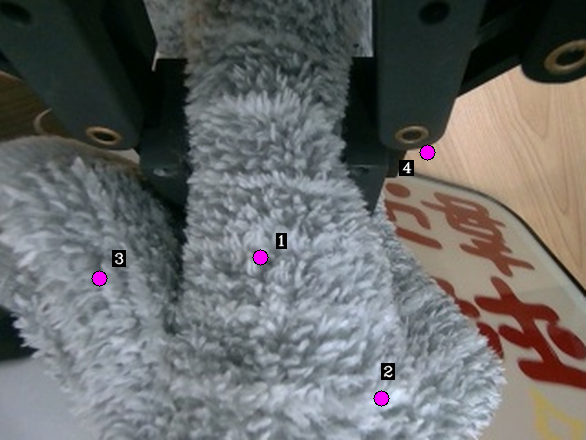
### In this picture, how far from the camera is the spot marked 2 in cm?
6.6 cm or so.

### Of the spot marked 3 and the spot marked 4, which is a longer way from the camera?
That's the spot marked 4.

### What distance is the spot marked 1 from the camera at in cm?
Somewhere near 6.8 cm.

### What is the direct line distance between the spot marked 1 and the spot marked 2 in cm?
The distance is about 3.1 cm.

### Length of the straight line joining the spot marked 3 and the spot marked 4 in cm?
Just about 18.9 cm.

